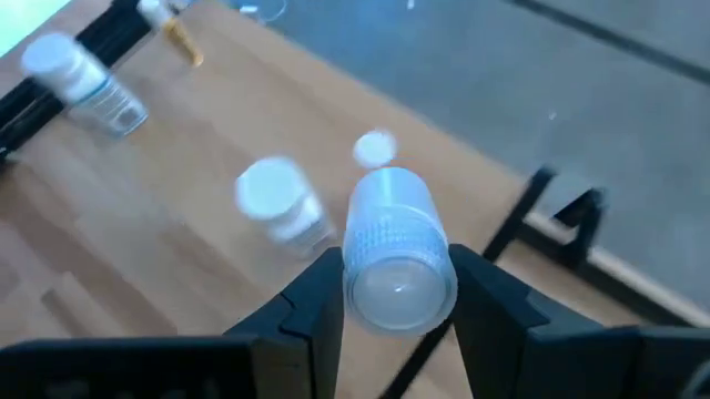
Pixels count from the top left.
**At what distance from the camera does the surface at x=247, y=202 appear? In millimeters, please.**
approximately 210 mm

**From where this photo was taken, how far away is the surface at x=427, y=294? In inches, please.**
approximately 3.7 in

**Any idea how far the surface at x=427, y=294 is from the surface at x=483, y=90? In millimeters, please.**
approximately 1526 mm

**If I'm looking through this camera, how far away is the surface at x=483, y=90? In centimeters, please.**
approximately 146.4 cm

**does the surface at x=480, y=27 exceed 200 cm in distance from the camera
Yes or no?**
no

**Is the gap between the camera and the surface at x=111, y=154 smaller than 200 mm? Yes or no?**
no

